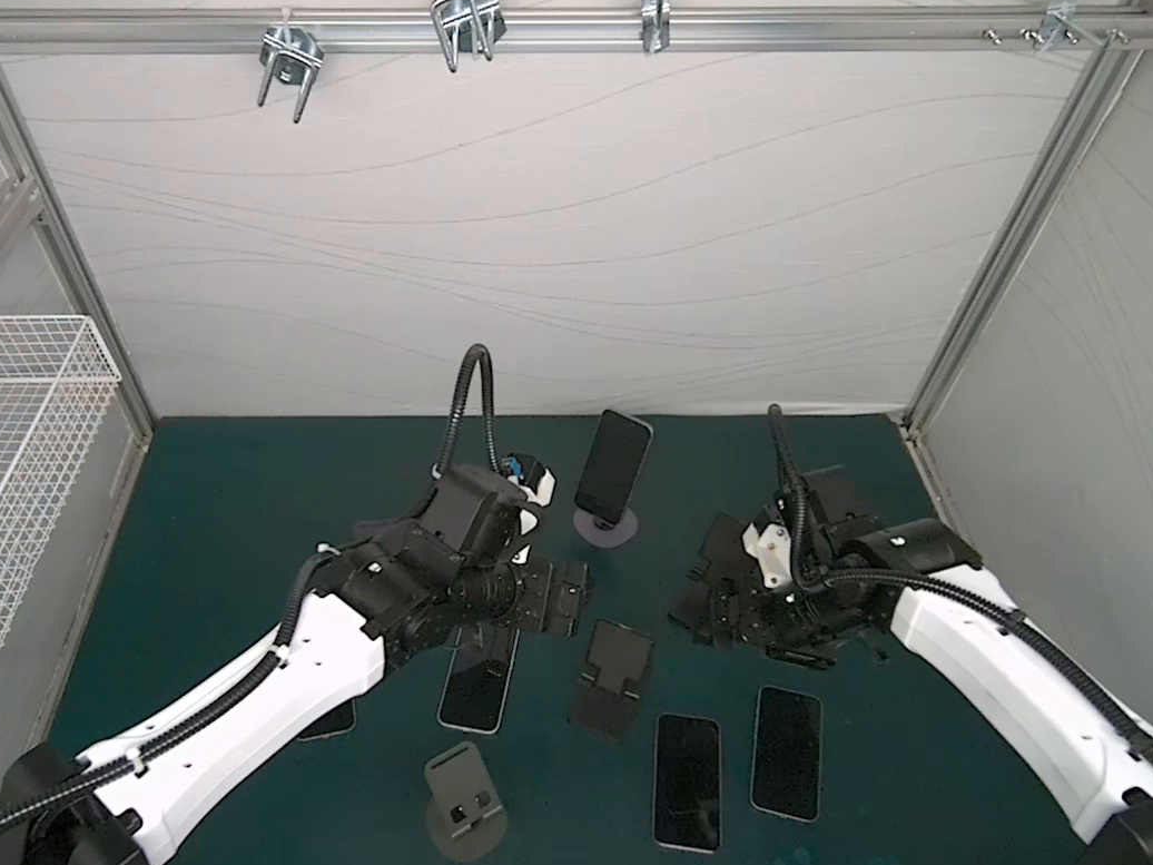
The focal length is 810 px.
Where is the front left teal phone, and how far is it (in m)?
(784, 723), 0.922 m
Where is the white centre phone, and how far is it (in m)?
(456, 705), 0.934 m
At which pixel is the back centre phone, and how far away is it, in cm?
(620, 446), 100.8 cm
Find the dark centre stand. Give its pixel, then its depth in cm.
(610, 686), 91.5 cm
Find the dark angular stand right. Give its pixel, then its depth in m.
(711, 599), 0.762 m
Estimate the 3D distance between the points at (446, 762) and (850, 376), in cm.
84.4
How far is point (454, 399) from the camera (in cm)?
58.9
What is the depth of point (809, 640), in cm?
70.5
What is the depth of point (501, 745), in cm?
92.9
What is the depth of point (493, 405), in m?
0.679
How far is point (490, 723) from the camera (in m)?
0.926
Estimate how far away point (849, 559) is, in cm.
59.7
